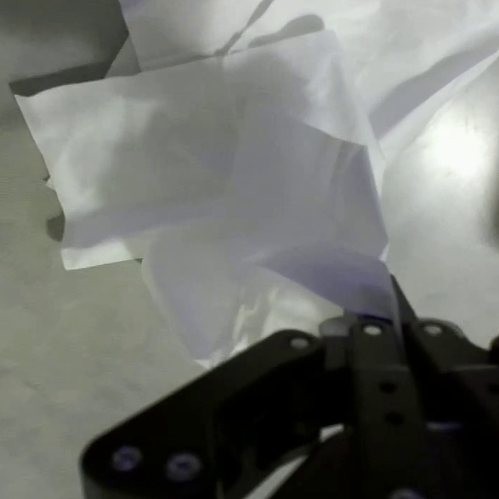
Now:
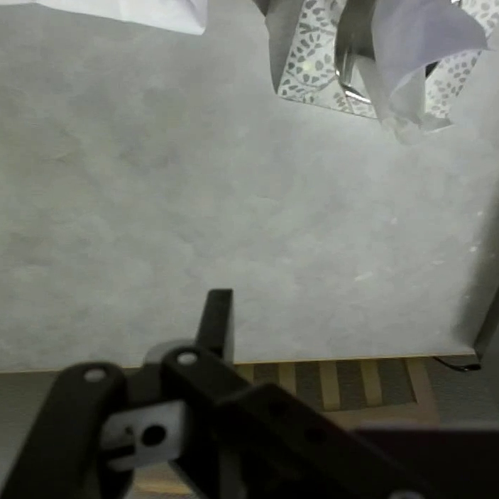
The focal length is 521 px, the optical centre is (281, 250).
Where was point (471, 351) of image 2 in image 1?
out of view
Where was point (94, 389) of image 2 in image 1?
on the gripper
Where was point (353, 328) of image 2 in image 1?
out of view
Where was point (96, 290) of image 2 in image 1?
out of view
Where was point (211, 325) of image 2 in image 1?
on the gripper
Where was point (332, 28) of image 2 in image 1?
out of view
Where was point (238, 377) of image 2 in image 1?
on the gripper
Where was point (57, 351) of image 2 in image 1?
out of view
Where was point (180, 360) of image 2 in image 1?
on the gripper
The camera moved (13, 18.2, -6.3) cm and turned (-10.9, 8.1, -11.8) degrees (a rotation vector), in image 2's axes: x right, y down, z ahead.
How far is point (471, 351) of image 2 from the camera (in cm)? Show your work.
In image 1: out of view, so can't triangulate
Estimated depth ≈ 74.6 cm
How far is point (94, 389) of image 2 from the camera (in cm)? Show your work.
In image 1: it moves with the camera, so can't triangulate
Estimated depth ≈ 10.2 cm
